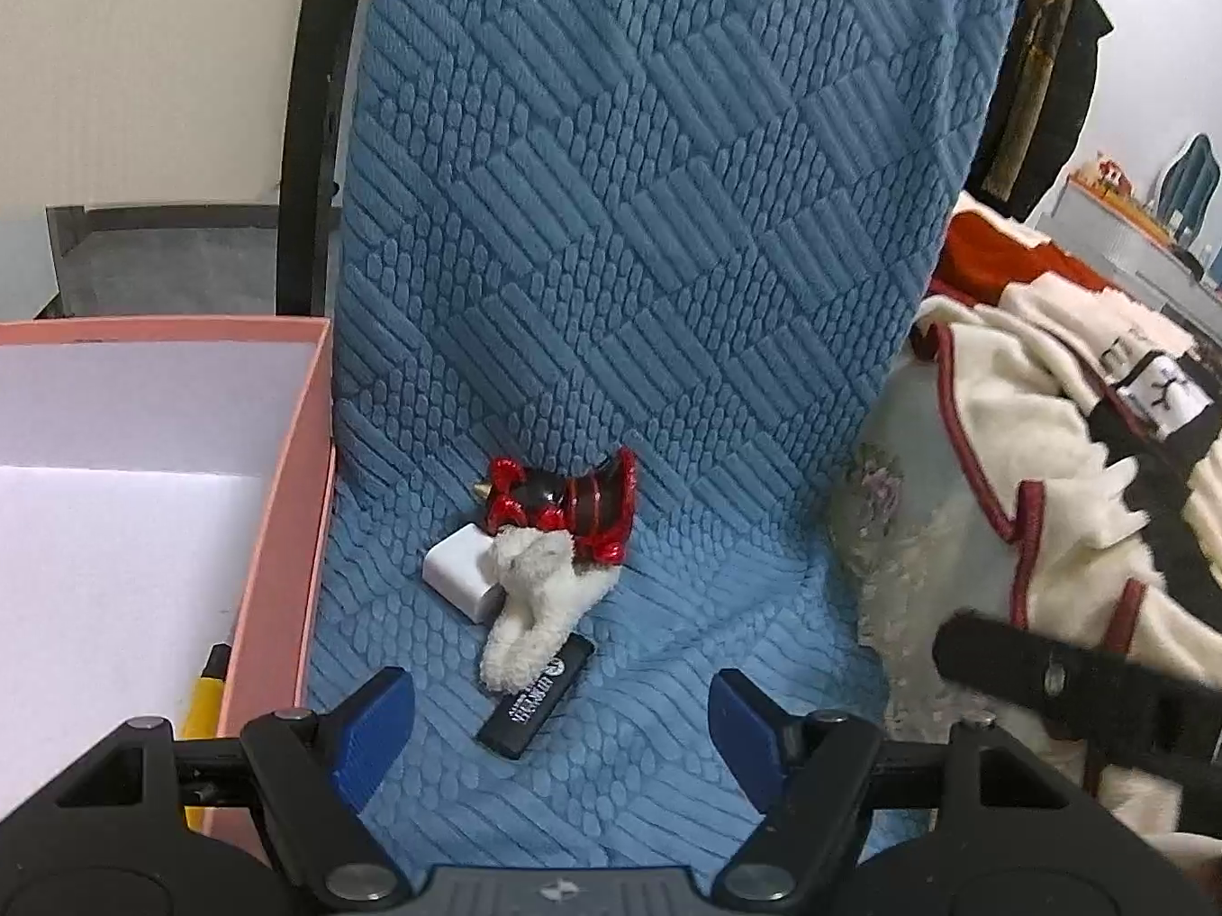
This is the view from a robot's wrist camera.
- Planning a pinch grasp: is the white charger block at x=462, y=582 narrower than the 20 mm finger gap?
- no
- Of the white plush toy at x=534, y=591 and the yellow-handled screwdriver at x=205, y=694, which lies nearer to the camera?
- the yellow-handled screwdriver
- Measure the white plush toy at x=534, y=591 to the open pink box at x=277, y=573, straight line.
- 14.4 cm
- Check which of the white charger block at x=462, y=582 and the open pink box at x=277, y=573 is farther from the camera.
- the white charger block
